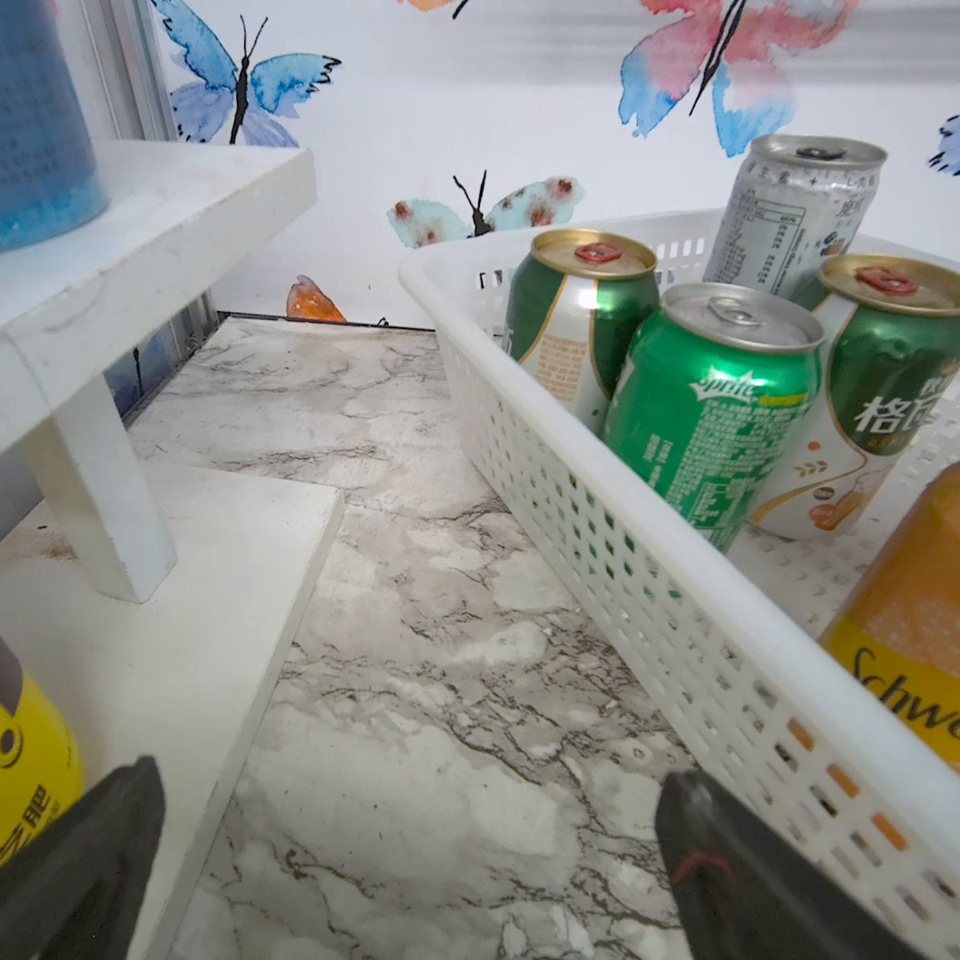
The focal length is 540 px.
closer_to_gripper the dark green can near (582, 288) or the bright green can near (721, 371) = bright green can
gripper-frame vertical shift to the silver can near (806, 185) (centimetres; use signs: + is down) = -9.3
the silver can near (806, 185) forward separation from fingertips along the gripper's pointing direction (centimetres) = 20.0
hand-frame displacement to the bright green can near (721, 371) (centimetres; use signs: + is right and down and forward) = (10.5, -4.0, 11.5)
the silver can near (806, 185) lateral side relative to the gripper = right
